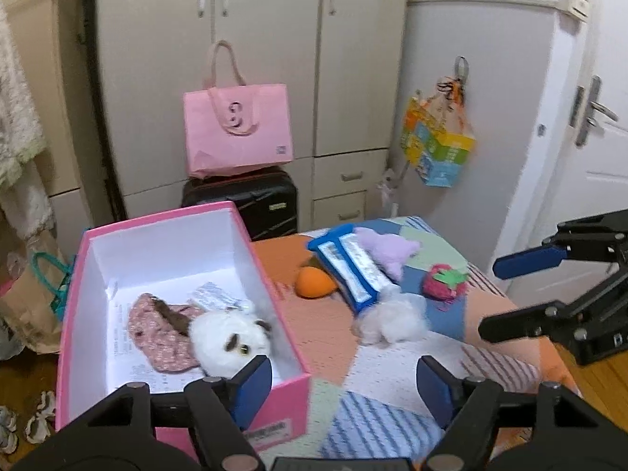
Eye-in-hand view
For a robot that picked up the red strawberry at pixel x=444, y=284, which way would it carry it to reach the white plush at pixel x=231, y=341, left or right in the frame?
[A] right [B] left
B
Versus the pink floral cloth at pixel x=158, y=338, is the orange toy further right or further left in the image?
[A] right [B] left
A
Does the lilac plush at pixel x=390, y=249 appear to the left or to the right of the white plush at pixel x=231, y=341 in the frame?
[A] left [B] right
B
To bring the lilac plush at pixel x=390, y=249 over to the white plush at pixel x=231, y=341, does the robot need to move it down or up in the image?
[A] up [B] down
B
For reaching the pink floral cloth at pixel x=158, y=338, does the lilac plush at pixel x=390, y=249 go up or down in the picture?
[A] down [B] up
A
